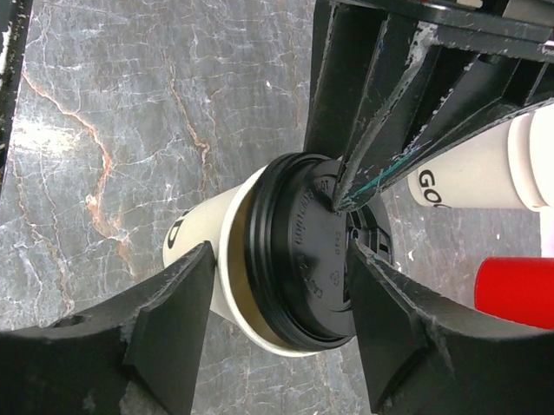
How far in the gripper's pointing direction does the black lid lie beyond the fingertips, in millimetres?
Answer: 6 mm.
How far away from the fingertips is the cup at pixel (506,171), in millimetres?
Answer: 252 mm.
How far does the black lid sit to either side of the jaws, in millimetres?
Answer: 7 mm to the right.
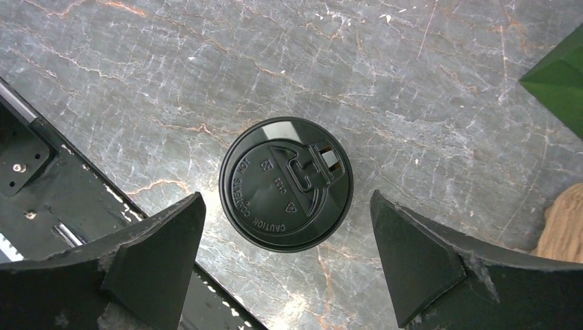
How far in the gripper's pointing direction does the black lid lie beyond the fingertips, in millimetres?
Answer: 34 mm.
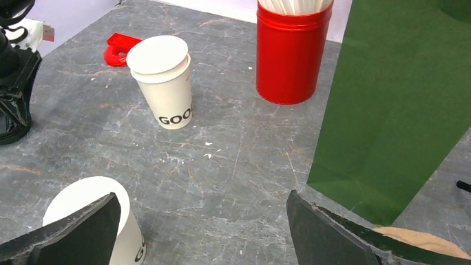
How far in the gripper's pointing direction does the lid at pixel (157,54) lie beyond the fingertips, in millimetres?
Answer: 305 mm.
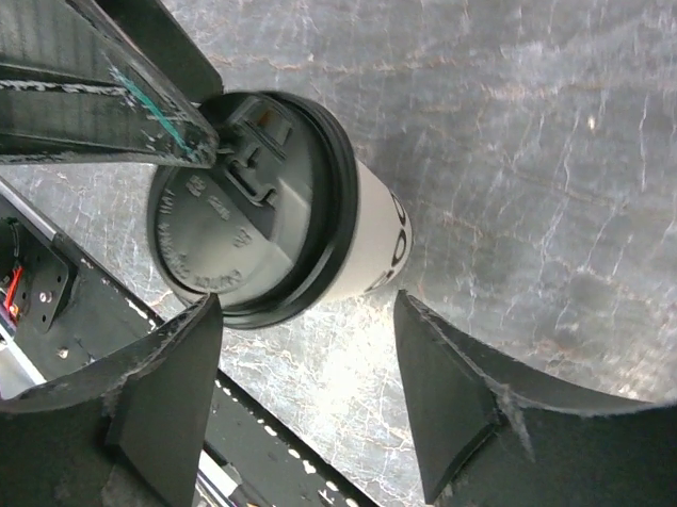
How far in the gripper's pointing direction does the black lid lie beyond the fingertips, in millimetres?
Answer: 28 mm.
